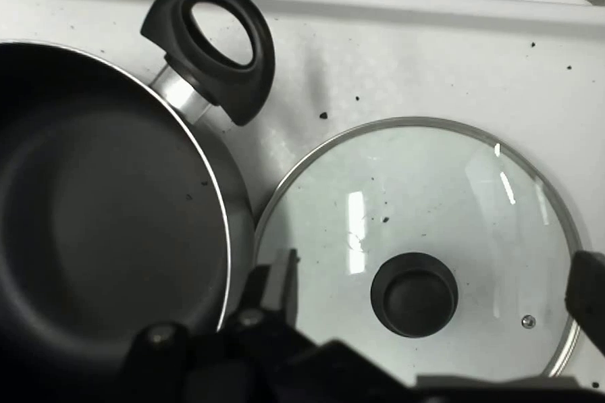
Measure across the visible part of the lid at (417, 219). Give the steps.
True span ≈ 19.6 cm
Endpoints: (417, 117), (417, 375)
Span in pixels = 375 - 117 = 258 px
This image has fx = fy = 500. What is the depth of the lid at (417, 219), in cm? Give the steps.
Distance = focal length × true span / span in pixels = 500 × 19.6 / 258 = 38.0 cm
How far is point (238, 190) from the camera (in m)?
0.322
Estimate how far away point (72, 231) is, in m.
0.397
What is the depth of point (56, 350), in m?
0.394
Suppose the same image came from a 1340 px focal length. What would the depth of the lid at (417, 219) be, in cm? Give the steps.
Distance = focal length × true span / span in pixels = 1340 × 19.6 / 258 = 101.8 cm
